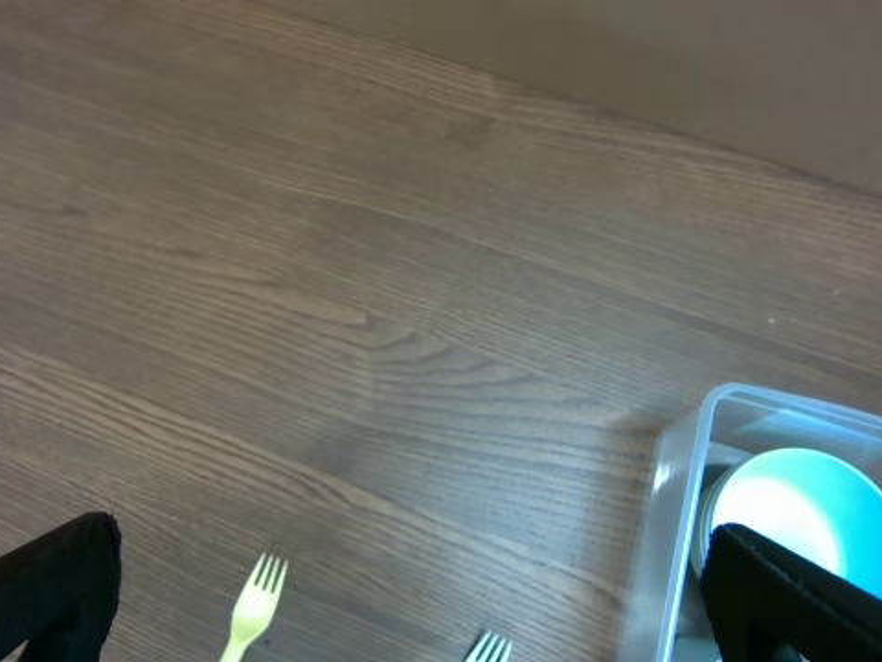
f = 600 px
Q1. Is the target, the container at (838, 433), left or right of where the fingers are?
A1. right

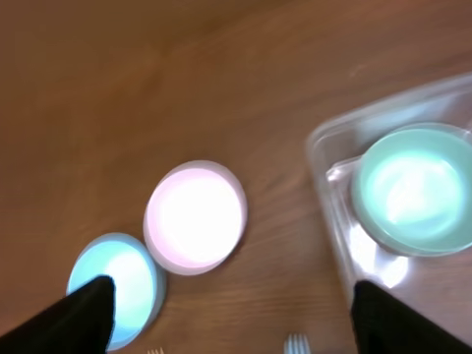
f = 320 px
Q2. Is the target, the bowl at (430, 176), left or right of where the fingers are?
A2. right

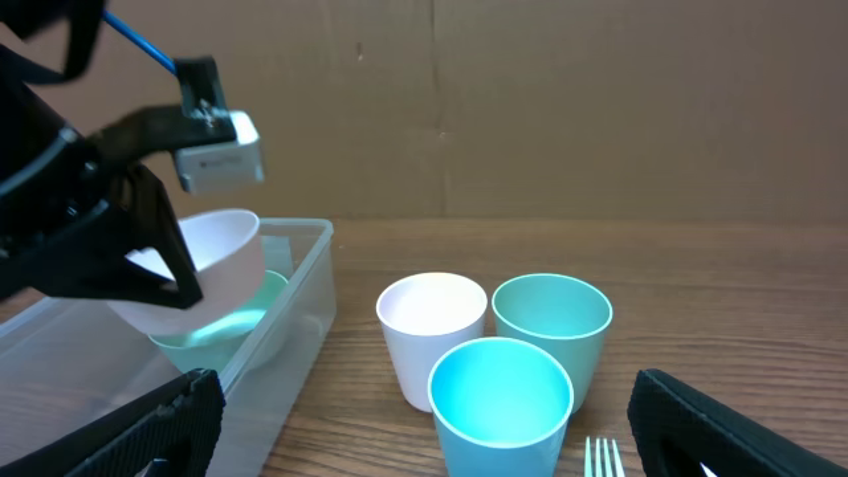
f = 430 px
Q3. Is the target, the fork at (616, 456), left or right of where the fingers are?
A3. right

